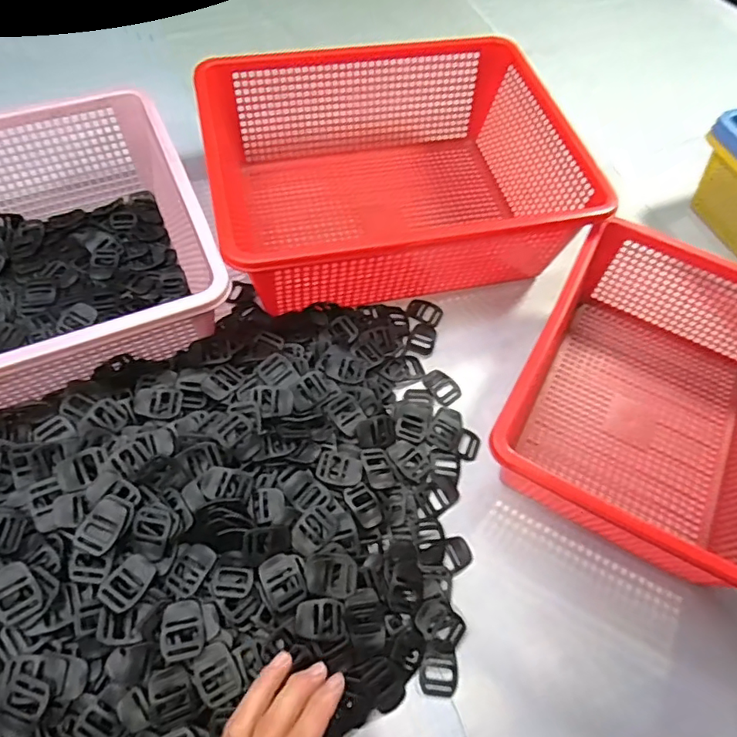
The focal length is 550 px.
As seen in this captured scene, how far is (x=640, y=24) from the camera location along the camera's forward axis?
93.7 centimetres

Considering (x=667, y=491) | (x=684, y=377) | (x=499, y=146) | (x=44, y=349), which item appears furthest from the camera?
(x=499, y=146)

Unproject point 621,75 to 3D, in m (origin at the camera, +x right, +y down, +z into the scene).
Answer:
(0.399, -0.462, 0.860)

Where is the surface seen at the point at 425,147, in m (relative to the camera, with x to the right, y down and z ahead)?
(0.080, -0.309, 0.761)

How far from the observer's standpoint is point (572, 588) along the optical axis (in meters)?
0.468

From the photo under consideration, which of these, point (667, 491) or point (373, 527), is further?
point (667, 491)

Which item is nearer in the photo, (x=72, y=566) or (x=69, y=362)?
(x=72, y=566)

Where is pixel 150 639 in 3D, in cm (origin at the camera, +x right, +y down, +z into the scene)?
(-15.4, 19.1, 38.6)

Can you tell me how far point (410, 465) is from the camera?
50.7 centimetres

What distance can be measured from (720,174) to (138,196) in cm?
68.8

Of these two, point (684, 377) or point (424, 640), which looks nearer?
point (424, 640)

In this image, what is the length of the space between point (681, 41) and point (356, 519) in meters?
0.962

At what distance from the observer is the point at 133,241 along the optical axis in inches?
24.18

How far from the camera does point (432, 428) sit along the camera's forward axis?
20.43 inches

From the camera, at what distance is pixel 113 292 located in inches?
22.55

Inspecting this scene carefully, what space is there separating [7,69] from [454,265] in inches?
28.65

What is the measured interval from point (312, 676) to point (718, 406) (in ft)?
1.587

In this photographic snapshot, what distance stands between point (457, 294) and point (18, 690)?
1.692 ft

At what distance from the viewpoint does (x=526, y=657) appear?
43.9 cm

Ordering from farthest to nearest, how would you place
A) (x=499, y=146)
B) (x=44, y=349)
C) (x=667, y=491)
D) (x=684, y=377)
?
(x=499, y=146)
(x=684, y=377)
(x=667, y=491)
(x=44, y=349)

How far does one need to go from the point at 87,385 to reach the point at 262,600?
233 mm

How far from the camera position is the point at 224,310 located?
1.921ft

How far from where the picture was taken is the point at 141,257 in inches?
23.84
